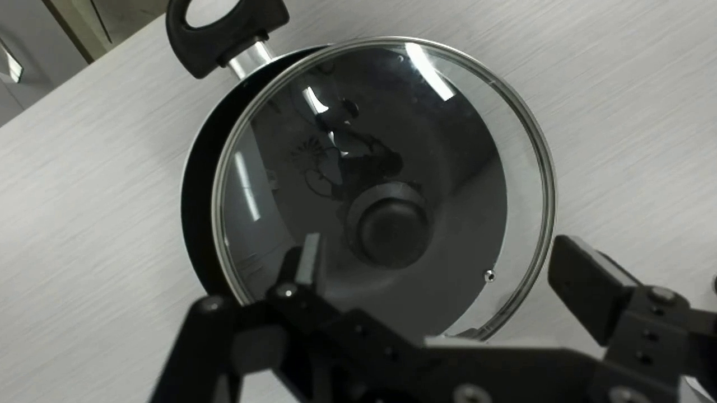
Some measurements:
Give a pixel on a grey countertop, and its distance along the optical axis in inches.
(83,223), 16.1 inches
